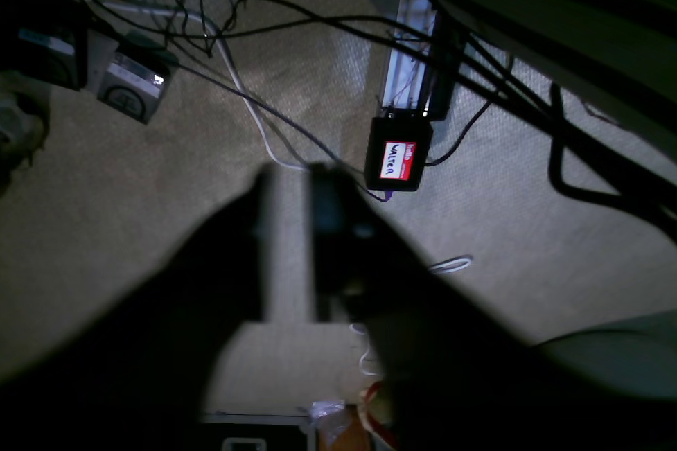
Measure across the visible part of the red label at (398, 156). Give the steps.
Actual size ~ 7.3 cm
Edges: (394, 179), (401, 141)
Apparent size = sqrt((401 - 394)**2 + (179 - 141)**2) = 39 px
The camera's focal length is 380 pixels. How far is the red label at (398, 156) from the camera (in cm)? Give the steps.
Depth = focal length * actual size / apparent size = 380 * 7.3 / 39 = 71.1 cm
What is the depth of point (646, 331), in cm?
107.7
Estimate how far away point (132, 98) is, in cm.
67.6
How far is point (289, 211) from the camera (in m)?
0.865
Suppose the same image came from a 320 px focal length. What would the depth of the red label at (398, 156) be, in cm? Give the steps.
Depth = focal length * actual size / apparent size = 320 * 7.3 / 39 = 59.9 cm
